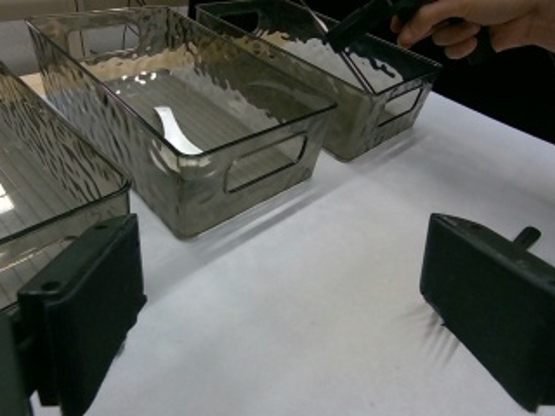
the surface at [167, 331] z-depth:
21.8 centimetres
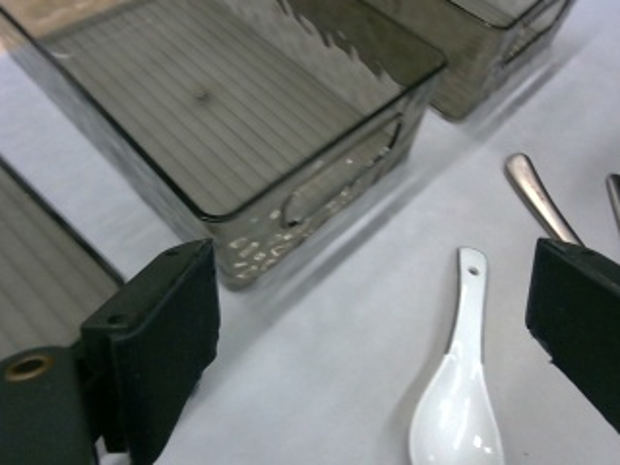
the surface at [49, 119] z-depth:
28.1 centimetres
